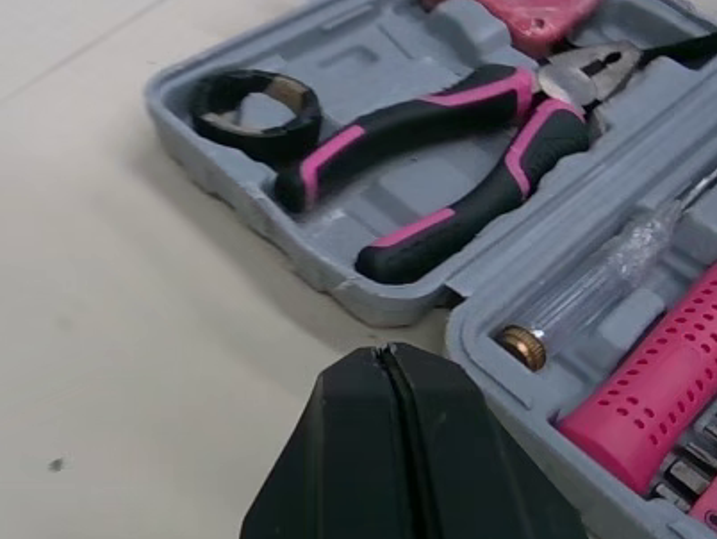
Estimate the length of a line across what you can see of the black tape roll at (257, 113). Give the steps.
Actual size: about 4.4 cm
Edges: (192, 92), (318, 133)
Apparent size = sqrt((318 - 192)^2 + (133 - 92)^2) = 133 px
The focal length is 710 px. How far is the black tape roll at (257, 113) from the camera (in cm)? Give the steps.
Distance = focal length * actual size / apparent size = 710 * 4.4 / 133 = 23.5 cm
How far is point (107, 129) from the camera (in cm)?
24.9
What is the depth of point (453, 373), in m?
0.080
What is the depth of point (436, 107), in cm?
22.5
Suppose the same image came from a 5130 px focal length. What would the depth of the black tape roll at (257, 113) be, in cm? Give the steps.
Distance = focal length * actual size / apparent size = 5130 * 4.4 / 133 = 169.7 cm
